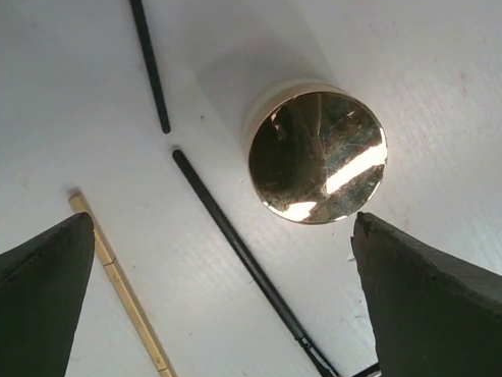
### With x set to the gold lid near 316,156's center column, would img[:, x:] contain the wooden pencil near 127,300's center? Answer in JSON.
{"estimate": "no"}

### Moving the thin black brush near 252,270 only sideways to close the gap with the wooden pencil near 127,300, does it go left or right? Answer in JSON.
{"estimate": "left"}

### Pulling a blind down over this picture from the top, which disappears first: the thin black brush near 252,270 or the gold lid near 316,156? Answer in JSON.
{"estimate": "the gold lid"}

